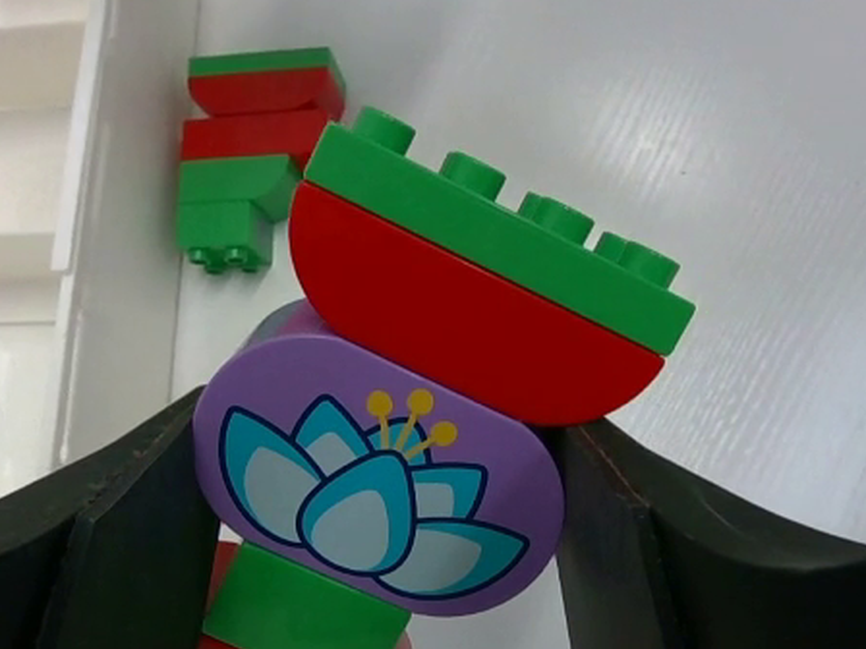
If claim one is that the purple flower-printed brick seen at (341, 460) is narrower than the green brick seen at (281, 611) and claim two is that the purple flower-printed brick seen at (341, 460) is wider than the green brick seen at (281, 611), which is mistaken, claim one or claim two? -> claim one
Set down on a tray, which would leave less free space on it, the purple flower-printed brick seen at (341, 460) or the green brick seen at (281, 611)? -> the purple flower-printed brick
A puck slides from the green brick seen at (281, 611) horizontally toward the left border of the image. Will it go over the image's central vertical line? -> no
